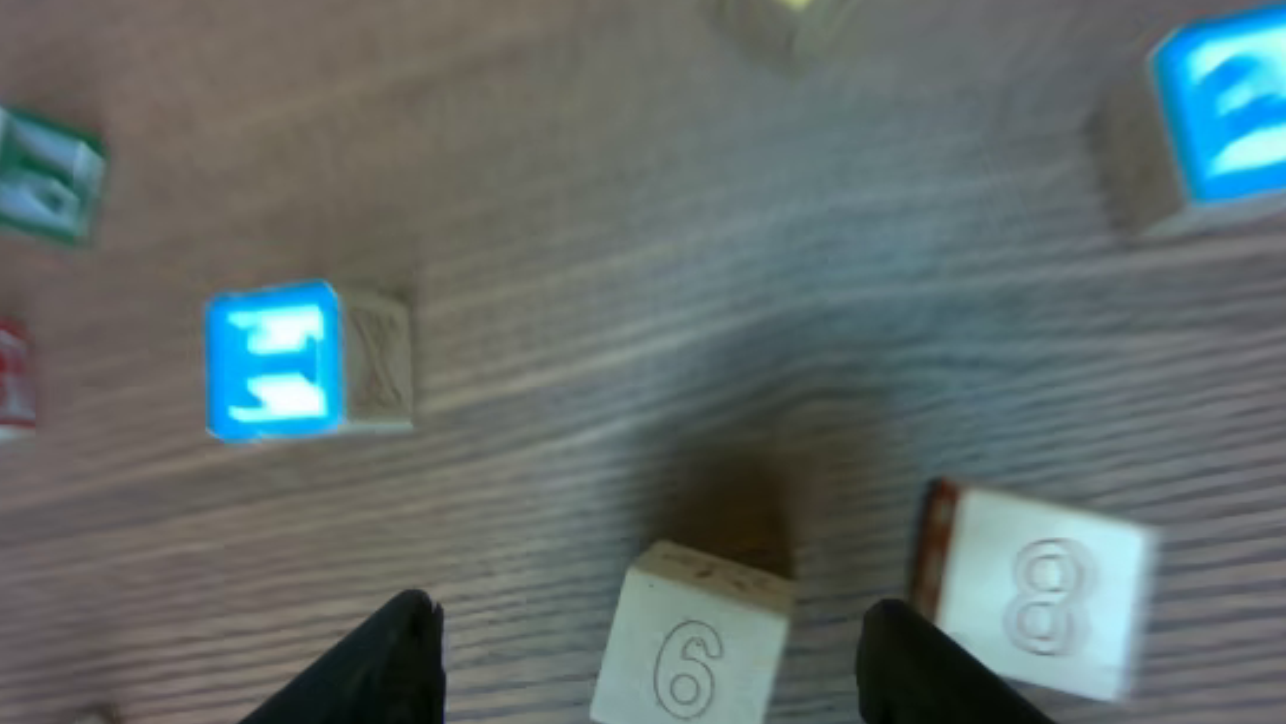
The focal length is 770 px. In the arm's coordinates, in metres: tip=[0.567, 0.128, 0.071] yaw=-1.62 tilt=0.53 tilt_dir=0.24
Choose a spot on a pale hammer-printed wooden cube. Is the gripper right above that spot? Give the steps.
Pale hammer-printed wooden cube: at (706, 609)
Spot straight below the gripper: (720, 552)
Gap right in the picture: about -0.001 m
Gap up in the picture: about -0.008 m
Picture right, in the arm's axes = (cos(yaw), sin(yaw)) = (cos(-1.62), sin(-1.62)) = (-0.049, -0.999)
Picture up, in the arm's axes = (-sin(yaw), cos(yaw)) = (0.999, -0.049)
Move = gap right * picture right + gap up * picture up = -0.001 * (-0.049, -0.999) + (-0.008) * (0.999, -0.049) = (-0.008, 0.001) m
Target = tip + move = (0.567, 0.128) + (-0.008, 0.001) = (0.559, 0.129) m
Length of the move = sqrt((-0.008)^2 + 0.001^2) = 0.008 m
Lined up (within 0.02 m)? 0.008 < 0.02, so yes
